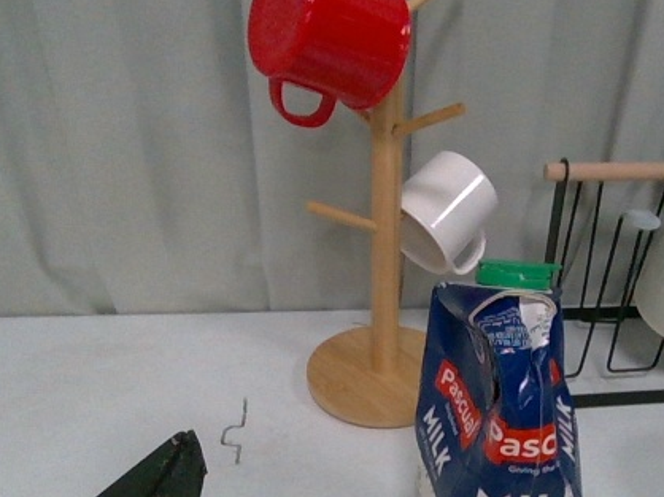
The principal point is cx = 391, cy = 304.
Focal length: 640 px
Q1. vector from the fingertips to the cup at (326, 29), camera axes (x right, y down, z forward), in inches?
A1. (-1.7, -6.5, 8.8)

